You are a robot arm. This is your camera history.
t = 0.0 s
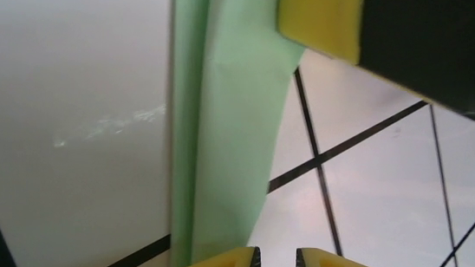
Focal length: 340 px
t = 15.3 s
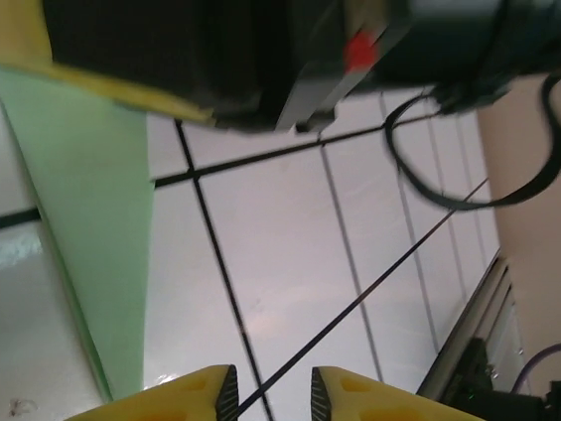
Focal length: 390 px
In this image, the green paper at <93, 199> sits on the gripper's left.
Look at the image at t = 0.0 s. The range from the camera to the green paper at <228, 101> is 10.8 cm.
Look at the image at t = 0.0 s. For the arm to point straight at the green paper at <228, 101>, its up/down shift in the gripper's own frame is 3.4 cm up.
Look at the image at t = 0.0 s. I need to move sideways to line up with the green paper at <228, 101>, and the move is 1.6 cm to the left.
